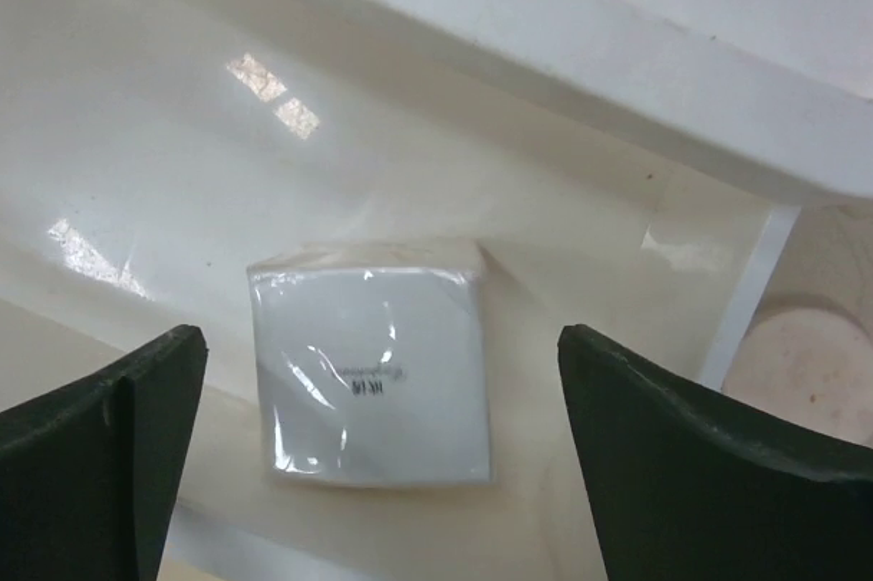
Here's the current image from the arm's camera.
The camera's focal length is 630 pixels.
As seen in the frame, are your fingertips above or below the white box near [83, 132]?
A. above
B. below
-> B
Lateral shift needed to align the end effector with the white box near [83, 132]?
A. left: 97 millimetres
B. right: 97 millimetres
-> A
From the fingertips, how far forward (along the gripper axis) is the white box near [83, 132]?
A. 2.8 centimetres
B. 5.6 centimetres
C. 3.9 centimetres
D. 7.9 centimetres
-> D
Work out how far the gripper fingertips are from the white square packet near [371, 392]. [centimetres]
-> 1.5 centimetres
